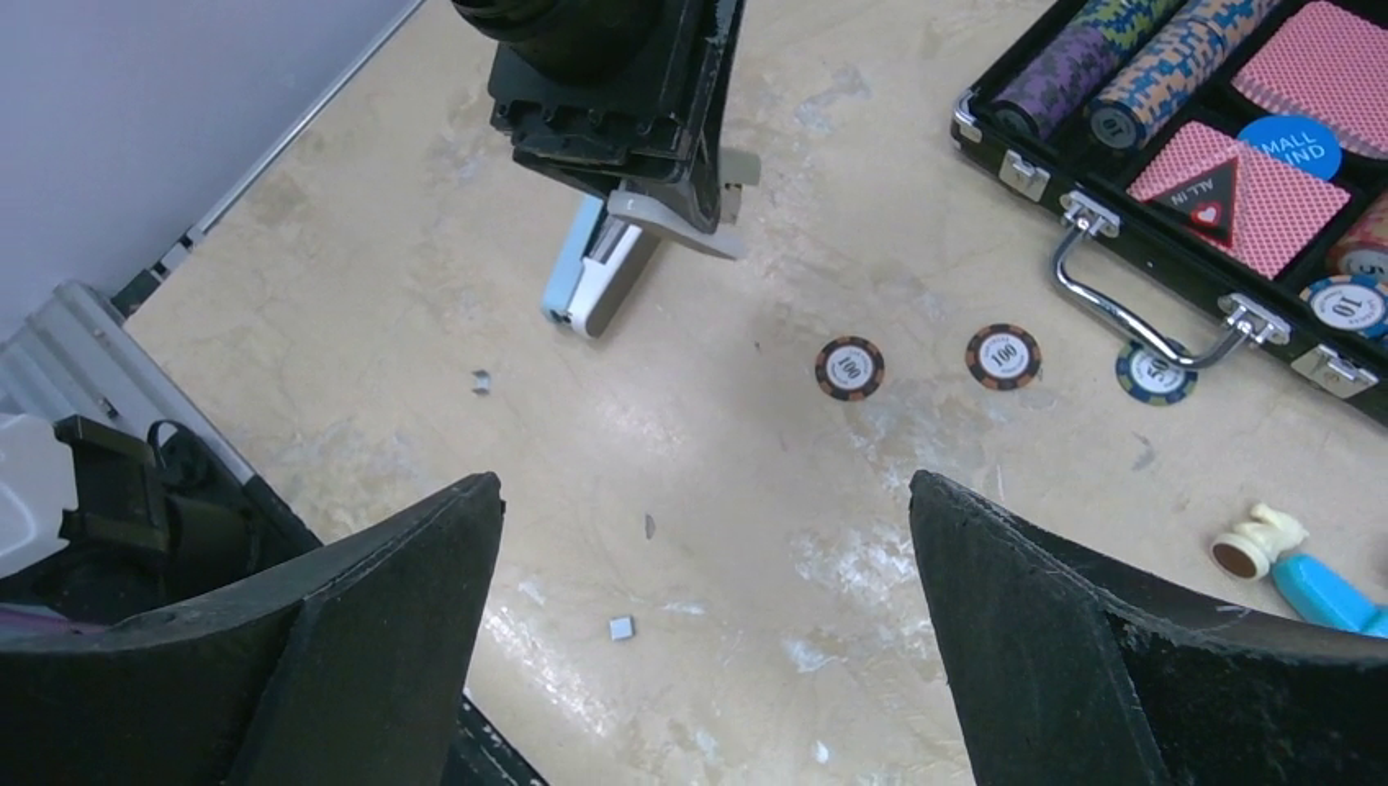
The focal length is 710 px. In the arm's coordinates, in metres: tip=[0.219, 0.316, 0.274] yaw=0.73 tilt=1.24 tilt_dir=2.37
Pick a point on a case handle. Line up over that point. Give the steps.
Case handle: pixel (1256, 326)
Going straight down, the gripper lands at: (802, 644)
Offset right in the image: about 0.240 m
Offset up in the image: about 0.142 m
Image right, in the arm's axes = (cos(yaw), sin(yaw)) = (cos(0.73), sin(0.73)) = (0.745, 0.667)
Image up, in the arm's axes = (-sin(yaw), cos(yaw)) = (-0.667, 0.745)
Move = offset right * image right + offset up * image up = 0.240 * (0.745, 0.667) + 0.142 * (-0.667, 0.745) = (0.084, 0.266) m
Target = tip + move = (0.219, 0.316) + (0.084, 0.266) = (0.303, 0.582) m
Distance to move = sqrt(0.084^2 + 0.266^2) = 0.279 m
Already lined up (within 0.02 m)? 0.279 >= 0.02, so no
